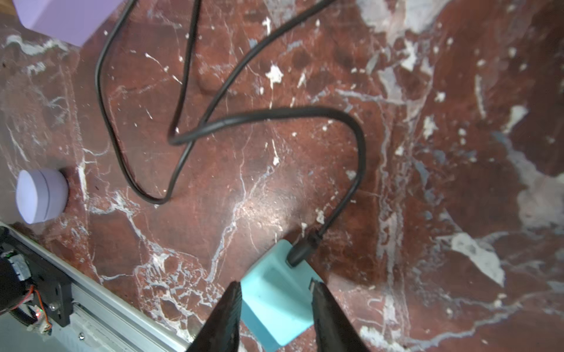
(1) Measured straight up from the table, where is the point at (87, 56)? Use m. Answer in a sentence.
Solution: Its height is 0.000 m.
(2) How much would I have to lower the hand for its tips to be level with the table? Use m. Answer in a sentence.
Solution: I'd estimate 0.035 m.
